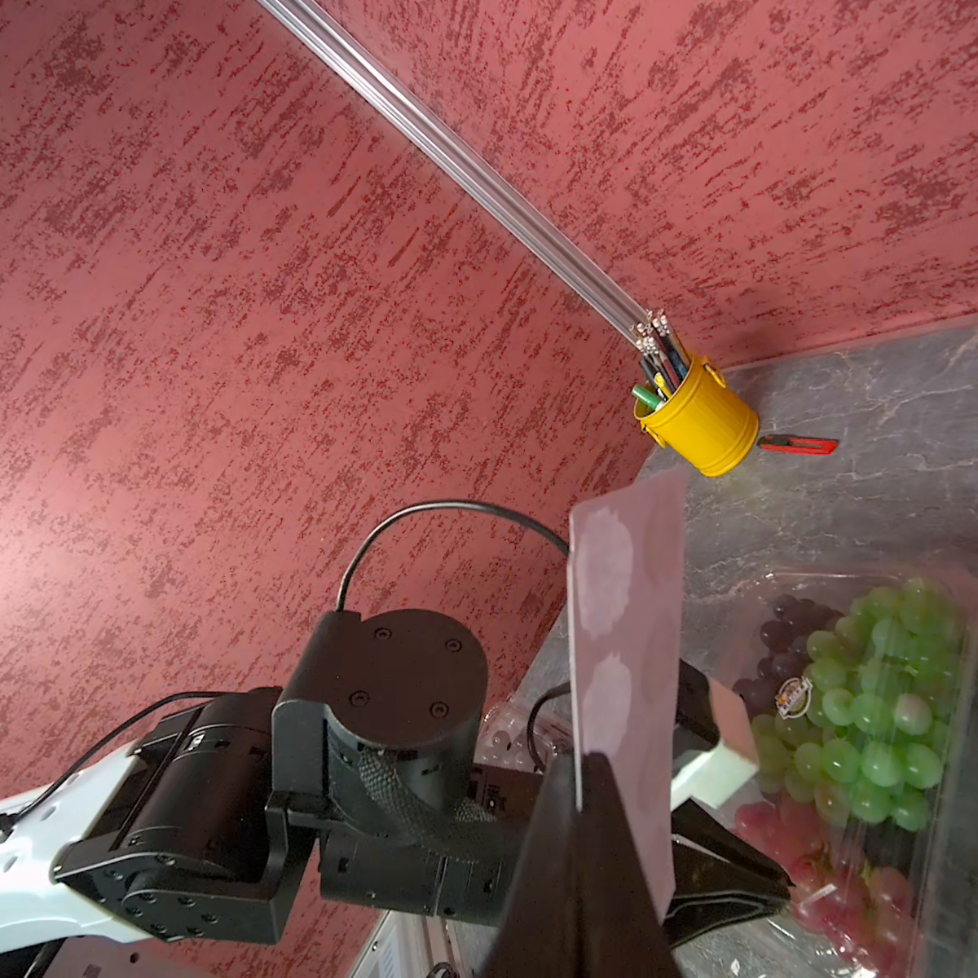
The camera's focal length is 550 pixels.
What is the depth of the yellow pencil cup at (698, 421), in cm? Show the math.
Physical size ≈ 8.7 cm
Edges: (671, 446), (730, 392)
Size in the image = √((730 - 671)² + (446 - 392)²) = 80 px
Distance = focal length · physical size / size in the image = 550 · 8.7 / 80 = 59.8 cm
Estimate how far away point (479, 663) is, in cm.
21.2
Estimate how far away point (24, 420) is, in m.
0.590
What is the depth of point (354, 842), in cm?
22.0
